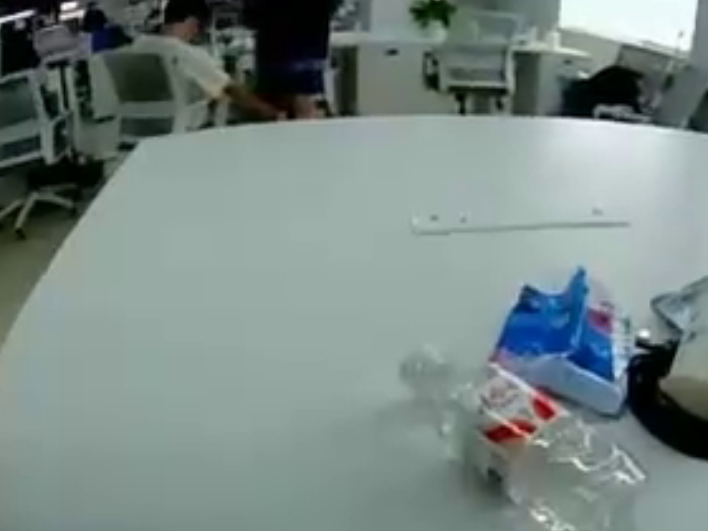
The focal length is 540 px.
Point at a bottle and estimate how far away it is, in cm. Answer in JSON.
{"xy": [560, 469], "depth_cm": 27.4}
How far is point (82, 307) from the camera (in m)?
0.453
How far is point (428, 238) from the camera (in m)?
0.591
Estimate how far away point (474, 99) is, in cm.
321.9
